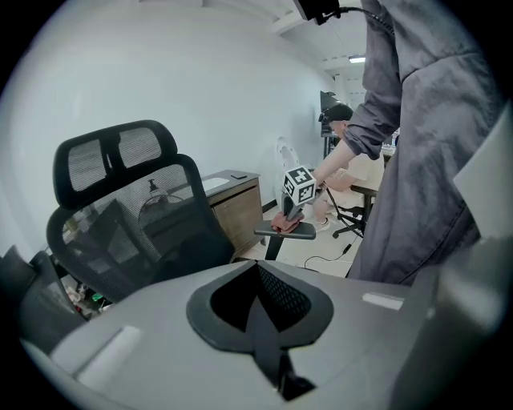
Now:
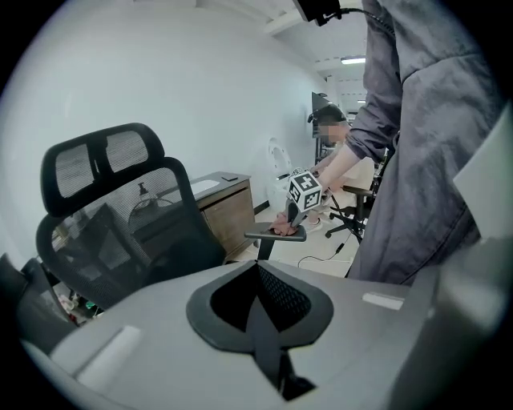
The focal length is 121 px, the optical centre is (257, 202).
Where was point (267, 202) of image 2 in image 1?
[275, 200]
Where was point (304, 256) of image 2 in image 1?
[311, 256]
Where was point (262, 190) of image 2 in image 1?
[270, 188]
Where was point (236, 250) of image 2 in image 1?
[244, 247]
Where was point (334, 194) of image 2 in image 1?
[343, 194]
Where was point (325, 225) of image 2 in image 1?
[332, 225]
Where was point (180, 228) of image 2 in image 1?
[191, 224]
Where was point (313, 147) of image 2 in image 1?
[322, 146]
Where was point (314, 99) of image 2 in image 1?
[323, 98]
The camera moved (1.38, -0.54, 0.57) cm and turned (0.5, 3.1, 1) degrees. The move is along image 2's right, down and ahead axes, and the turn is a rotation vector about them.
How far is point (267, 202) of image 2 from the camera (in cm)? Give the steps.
Match in image 1: (275, 200)
Lens distortion: small
Without the rotation = (275, 200) rotated by (-0.5, -3.1, -1) degrees = (268, 201)
Parallax in x = 268 - 267 = 1 px, too small to triangulate
Depth by eye ≈ 179.6 cm
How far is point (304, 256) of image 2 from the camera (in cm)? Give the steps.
Match in image 1: (311, 256)
Lens distortion: too large to triangulate
Depth by eye ≈ 105.1 cm
